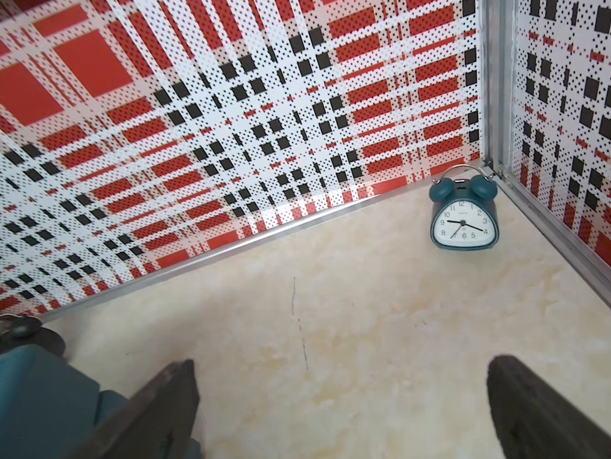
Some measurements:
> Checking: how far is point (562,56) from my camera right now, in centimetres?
Somewhere near 33.7 cm.
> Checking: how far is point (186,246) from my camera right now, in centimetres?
Somewhere near 69.6 cm.
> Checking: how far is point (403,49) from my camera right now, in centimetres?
Somewhere near 46.5 cm.
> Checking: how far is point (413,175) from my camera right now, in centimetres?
Somewhere near 59.8 cm.
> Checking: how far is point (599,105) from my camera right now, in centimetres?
Somewhere near 31.1 cm.
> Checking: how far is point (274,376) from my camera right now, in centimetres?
Somewhere near 41.7 cm.
